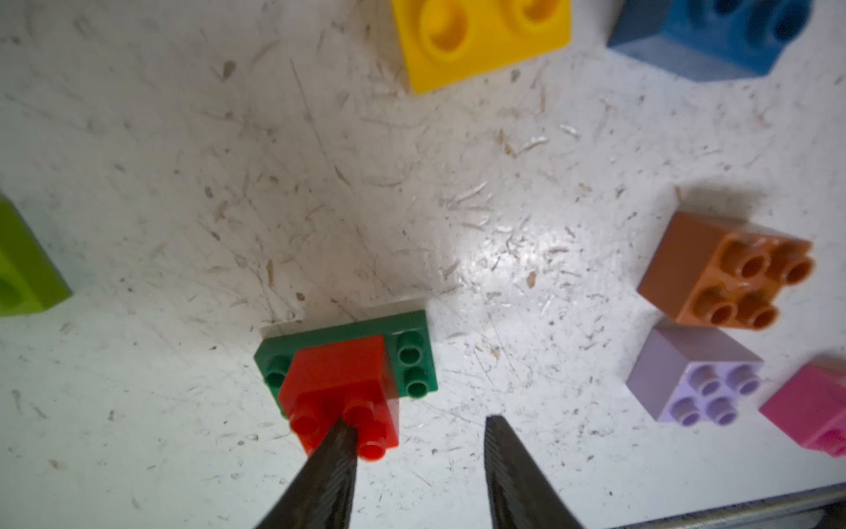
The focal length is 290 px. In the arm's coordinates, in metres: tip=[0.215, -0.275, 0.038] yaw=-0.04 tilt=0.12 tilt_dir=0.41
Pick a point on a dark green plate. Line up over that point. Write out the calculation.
Dark green plate: pixel (410, 361)
Where the gripper would land: (416, 387)
Error right in the image: about -0.002 m
Error up in the image: about 0.012 m
Image right, in the arm's axes = (cos(yaw), sin(yaw)) = (cos(-0.04), sin(-0.04)) = (0.999, -0.040)
Image up, in the arm's axes = (-sin(yaw), cos(yaw)) = (0.040, 0.999)
Move = error right * image right + error up * image up = -0.002 * (0.999, -0.040) + 0.012 * (0.040, 0.999) = (-0.002, 0.012) m
Target = tip + move = (0.215, -0.275) + (-0.002, 0.012) = (0.213, -0.263) m
Length of the move = sqrt((-0.002)^2 + 0.012^2) = 0.012 m
Lined up already (within 0.02 m)? 0.012 < 0.02, so yes
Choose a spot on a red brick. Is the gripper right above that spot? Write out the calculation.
Red brick: pixel (340, 390)
Where the gripper would land: (416, 387)
Error right in the image: about -0.024 m
Error up in the image: about 0.018 m
Image right, in the arm's axes = (cos(yaw), sin(yaw)) = (cos(-0.04), sin(-0.04)) = (0.999, -0.040)
Image up, in the arm's axes = (-sin(yaw), cos(yaw)) = (0.040, 0.999)
Move = error right * image right + error up * image up = -0.024 * (0.999, -0.040) + 0.018 * (0.040, 0.999) = (-0.023, 0.019) m
Target = tip + move = (0.215, -0.275) + (-0.023, 0.019) = (0.192, -0.256) m
Length of the move = sqrt((-0.023)^2 + 0.019^2) = 0.030 m
Lined up (within 0.02 m)? 0.030 >= 0.02, so no
